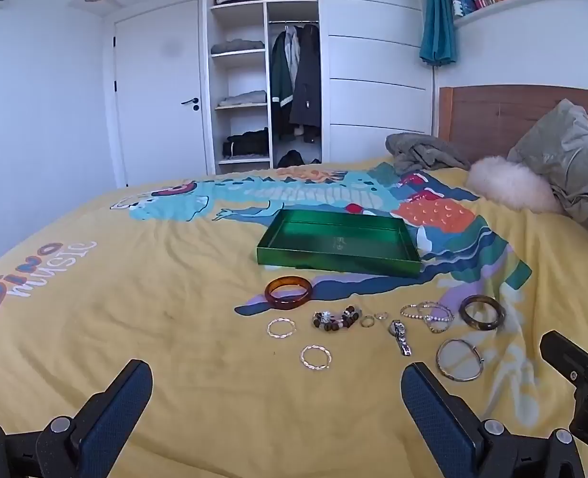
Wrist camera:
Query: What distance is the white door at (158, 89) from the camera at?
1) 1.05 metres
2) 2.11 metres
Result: 2
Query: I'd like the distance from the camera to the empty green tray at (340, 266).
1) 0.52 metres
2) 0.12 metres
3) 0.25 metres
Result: 1
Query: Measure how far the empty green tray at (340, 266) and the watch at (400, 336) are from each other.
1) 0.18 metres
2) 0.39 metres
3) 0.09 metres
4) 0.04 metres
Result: 1
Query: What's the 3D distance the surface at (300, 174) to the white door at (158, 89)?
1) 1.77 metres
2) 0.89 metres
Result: 1
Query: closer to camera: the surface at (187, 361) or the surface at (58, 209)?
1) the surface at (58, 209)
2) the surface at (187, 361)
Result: 2
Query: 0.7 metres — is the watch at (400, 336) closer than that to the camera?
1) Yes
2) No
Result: 1
